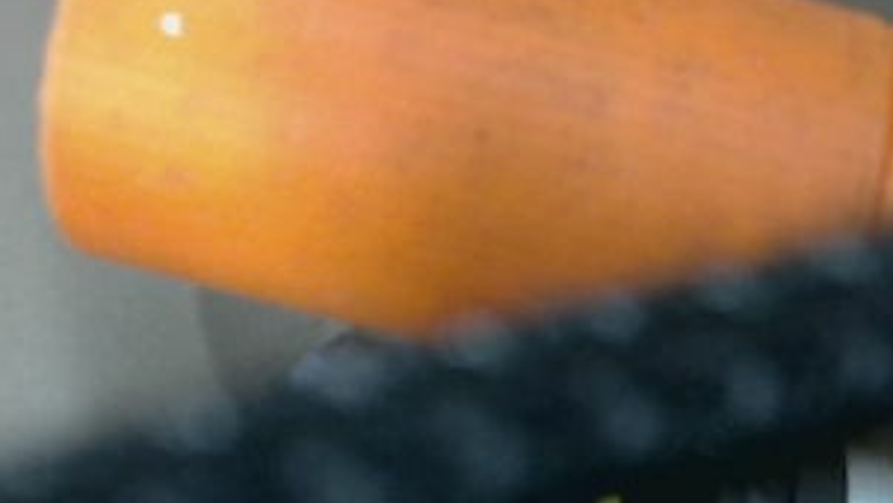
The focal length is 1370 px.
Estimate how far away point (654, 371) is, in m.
0.13
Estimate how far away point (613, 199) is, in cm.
12.6
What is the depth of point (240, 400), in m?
0.17
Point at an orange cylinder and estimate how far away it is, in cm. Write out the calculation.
Position in the image: (359, 102)
Edge pixels: (57, 23), (843, 230)
Size in pixels = √((843 - 57)² + (230 - 23)²) = 813 px
True size ≈ 7.4 cm
Depth = focal length × true size / size in pixels = 1370 × 7.4 / 813 = 12.5 cm
